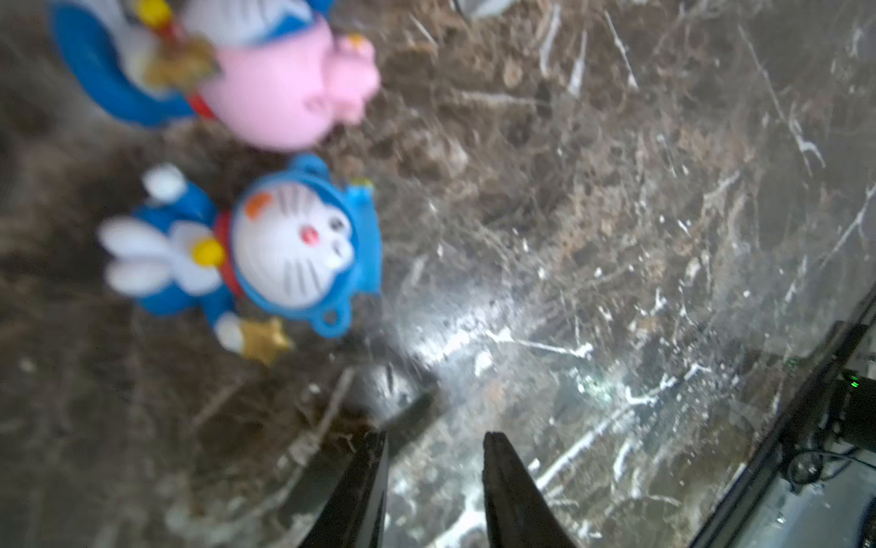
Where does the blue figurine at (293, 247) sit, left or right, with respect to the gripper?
left

